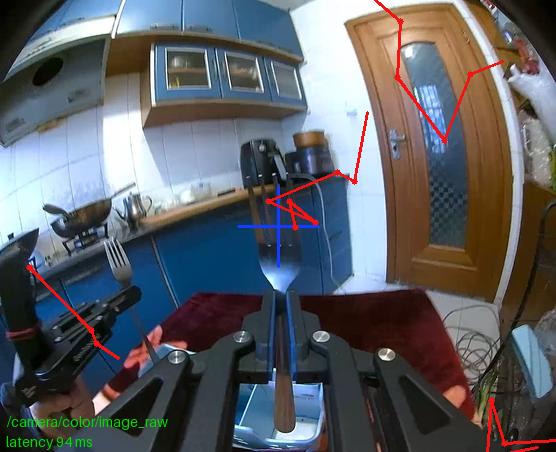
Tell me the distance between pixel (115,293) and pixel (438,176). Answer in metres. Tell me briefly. Close to 1.397 meters.
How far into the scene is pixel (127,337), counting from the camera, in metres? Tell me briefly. Somewhere near 0.563 meters.
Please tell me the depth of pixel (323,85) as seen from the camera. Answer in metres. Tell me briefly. Approximately 1.197 meters.
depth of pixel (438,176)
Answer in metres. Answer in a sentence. I'd estimate 0.934 meters.
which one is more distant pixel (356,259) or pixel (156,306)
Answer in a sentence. I think pixel (356,259).
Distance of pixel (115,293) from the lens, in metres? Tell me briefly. About 0.159 meters.
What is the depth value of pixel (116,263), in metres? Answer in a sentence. The depth is 0.170 meters.
